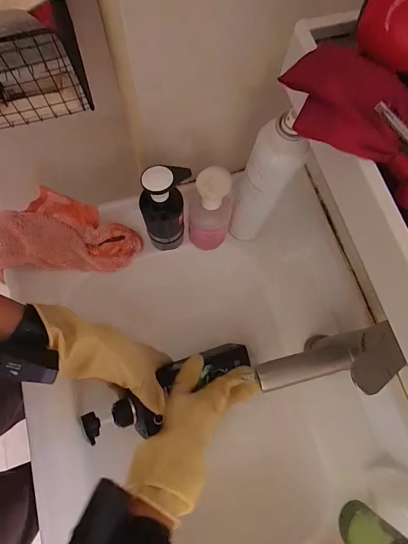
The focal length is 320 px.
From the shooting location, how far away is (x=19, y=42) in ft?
0.721

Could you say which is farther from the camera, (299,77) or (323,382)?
(323,382)

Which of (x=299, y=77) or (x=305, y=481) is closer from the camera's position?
(x=299, y=77)

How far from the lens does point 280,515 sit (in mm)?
466

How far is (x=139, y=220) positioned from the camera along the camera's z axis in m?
0.496

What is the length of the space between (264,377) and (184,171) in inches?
9.00

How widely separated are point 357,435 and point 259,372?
285 millimetres

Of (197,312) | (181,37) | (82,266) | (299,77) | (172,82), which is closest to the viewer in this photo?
(299,77)

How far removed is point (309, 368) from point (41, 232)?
15.32 inches

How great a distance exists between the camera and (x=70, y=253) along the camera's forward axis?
1.498ft

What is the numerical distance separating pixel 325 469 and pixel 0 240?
586 millimetres

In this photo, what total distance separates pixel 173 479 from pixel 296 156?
35.2cm

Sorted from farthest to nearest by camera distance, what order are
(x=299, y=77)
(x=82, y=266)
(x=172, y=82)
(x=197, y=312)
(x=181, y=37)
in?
(x=197, y=312), (x=82, y=266), (x=172, y=82), (x=181, y=37), (x=299, y=77)

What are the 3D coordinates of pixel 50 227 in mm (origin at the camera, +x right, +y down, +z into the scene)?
(-217, -64, 452)

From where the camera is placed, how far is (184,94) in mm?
383

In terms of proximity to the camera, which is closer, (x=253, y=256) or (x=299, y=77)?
(x=299, y=77)

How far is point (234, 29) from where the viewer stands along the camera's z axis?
12.88 inches

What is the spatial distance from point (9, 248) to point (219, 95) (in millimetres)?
349

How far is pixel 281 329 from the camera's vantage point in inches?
20.11

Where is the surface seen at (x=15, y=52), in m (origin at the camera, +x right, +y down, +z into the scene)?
(-0.134, -0.156, 0.227)

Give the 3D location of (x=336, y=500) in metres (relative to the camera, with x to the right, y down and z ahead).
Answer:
(0.185, 0.318, 0.446)

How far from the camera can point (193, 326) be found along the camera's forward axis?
548 mm

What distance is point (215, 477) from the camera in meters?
0.556
